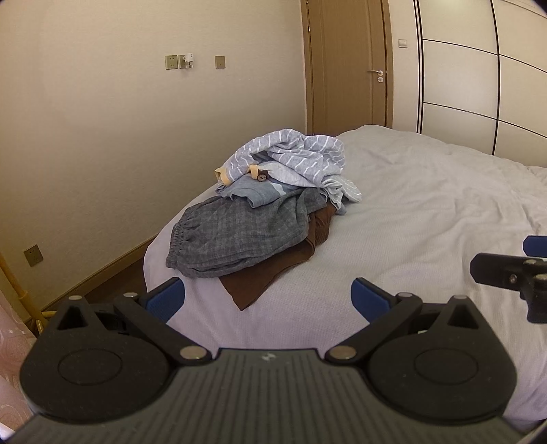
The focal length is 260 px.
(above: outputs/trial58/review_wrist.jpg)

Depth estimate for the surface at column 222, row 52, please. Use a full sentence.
The camera is separated from the surface at column 222, row 52 by 141.3 cm.

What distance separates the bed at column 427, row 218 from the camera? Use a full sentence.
In camera coordinates, the bed at column 427, row 218 has a depth of 47.5 cm.

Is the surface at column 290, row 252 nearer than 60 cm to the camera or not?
yes

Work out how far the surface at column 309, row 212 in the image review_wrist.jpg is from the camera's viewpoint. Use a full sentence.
The camera is separated from the surface at column 309, row 212 in the image review_wrist.jpg by 39.3 cm.

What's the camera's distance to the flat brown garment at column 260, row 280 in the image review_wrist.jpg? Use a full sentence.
Along the camera's viewing axis, the flat brown garment at column 260, row 280 in the image review_wrist.jpg is 34.3 cm out.

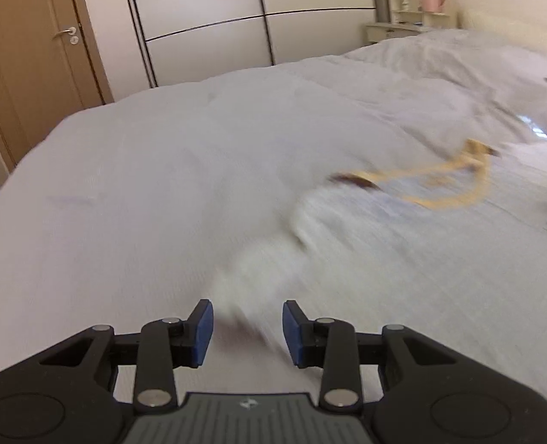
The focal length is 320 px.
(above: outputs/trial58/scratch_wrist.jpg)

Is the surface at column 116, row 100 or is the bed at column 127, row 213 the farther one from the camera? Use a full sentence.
Depth comparison of the surface at column 116, row 100 and the bed at column 127, row 213: the farther is the surface at column 116, row 100.

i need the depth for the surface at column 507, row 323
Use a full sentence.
The distance between the camera and the surface at column 507, row 323 comes out to 18.6 cm.

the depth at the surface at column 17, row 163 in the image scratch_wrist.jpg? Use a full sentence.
The scene depth at the surface at column 17, row 163 in the image scratch_wrist.jpg is 153.3 cm.

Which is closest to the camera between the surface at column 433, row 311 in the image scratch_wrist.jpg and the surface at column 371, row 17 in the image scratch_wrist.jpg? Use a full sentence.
From the camera's viewpoint, the closer of the surface at column 433, row 311 in the image scratch_wrist.jpg and the surface at column 371, row 17 in the image scratch_wrist.jpg is the surface at column 433, row 311 in the image scratch_wrist.jpg.

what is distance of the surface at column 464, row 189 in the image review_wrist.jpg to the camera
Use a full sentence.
The camera is separated from the surface at column 464, row 189 in the image review_wrist.jpg by 61.8 cm.

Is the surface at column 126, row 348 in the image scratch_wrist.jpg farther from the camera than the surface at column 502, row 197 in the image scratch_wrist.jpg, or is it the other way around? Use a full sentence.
Between the surface at column 126, row 348 in the image scratch_wrist.jpg and the surface at column 502, row 197 in the image scratch_wrist.jpg, the more distant from the lens is the surface at column 502, row 197 in the image scratch_wrist.jpg.

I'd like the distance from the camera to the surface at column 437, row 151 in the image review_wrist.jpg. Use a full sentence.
The surface at column 437, row 151 in the image review_wrist.jpg appears at a camera distance of 96.3 cm.

